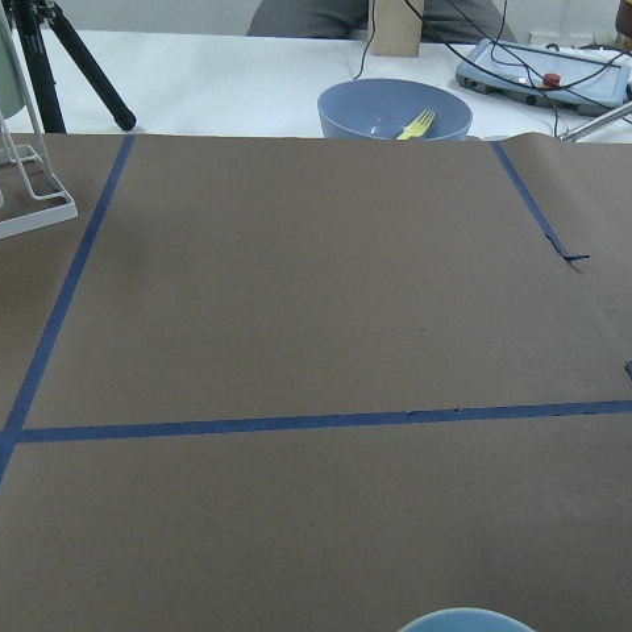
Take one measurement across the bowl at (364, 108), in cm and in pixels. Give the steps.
True span ~ 19.6 cm
Edge pixels: (317, 107), (470, 111)
Span in pixels = sqrt((470 - 317)**2 + (111 - 107)**2) = 153 px
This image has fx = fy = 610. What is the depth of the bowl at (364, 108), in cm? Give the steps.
Depth = focal length * true span / span in pixels = 610 * 19.6 / 153 = 78.1 cm
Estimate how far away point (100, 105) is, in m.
0.910
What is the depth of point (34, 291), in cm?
45.0
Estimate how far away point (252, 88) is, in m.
1.025
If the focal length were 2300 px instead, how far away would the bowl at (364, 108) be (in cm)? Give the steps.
Depth = focal length * true span / span in pixels = 2300 * 19.6 / 153 = 294.6 cm
